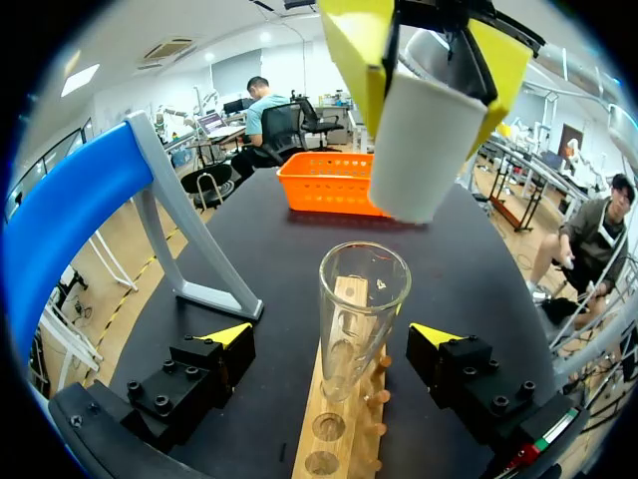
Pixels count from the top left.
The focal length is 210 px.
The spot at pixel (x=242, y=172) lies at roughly 1754 millimetres from the camera.
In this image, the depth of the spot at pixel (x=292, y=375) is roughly 206 millimetres.
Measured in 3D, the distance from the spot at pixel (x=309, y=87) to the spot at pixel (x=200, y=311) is 5231 millimetres.
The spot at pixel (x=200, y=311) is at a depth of 263 millimetres.
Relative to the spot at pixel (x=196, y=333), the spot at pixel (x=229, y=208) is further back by 237 millimetres.
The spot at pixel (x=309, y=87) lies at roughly 3815 millimetres from the camera.
